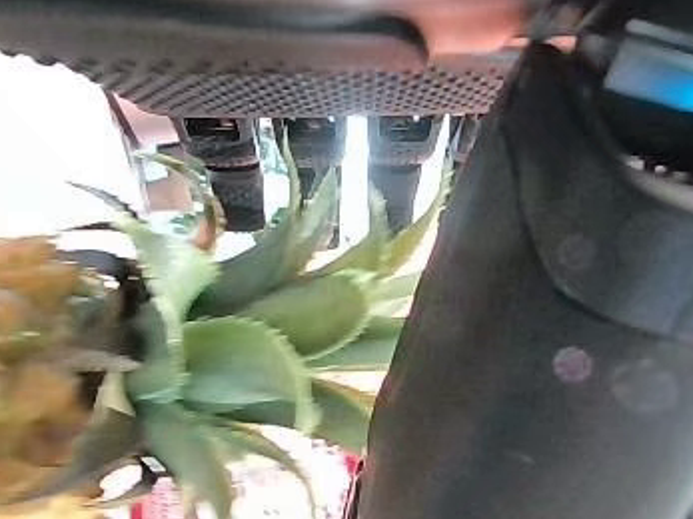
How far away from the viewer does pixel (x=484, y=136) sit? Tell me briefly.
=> The z-distance from the camera to pixel (x=484, y=136) is 2.7 inches.
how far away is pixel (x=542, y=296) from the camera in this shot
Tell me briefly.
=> Relative to the camera, pixel (x=542, y=296) sits at a depth of 2.5 inches.
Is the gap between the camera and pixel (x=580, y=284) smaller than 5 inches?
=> Yes
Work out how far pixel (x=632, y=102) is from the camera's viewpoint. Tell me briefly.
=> From the lens, pixel (x=632, y=102) is about 2.3 inches away.
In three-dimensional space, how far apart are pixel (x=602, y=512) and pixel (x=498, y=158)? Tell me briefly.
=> The vector from pixel (x=602, y=512) to pixel (x=498, y=158) has a length of 1.7 inches.
